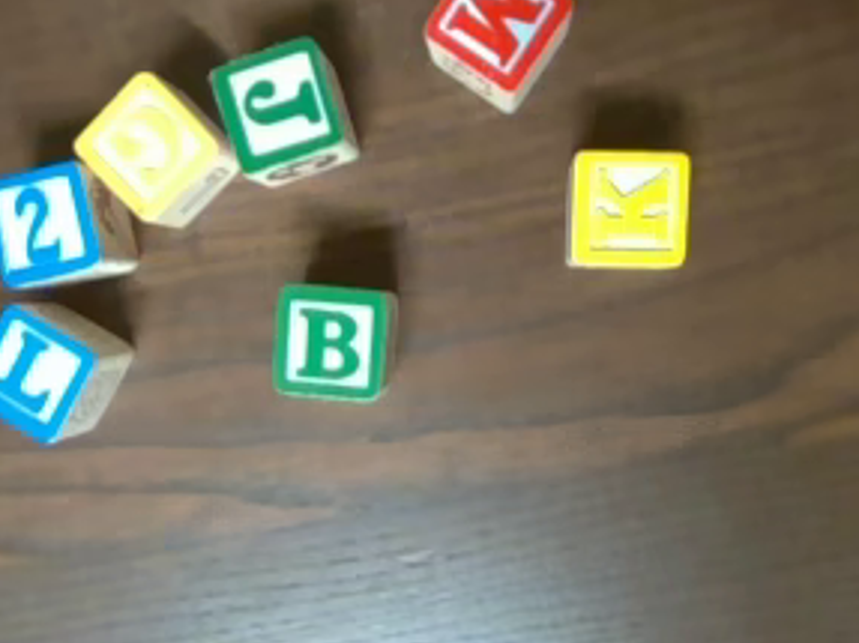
(1) Is the yellow cube located at [627, 183] narrow enough to be grasped by fingers that can open only to 0.8 inches?
Solution: no
(2) For reaching the block located at [501, 19], does the yellow cube located at [627, 183] go up or down in the picture?
Solution: up
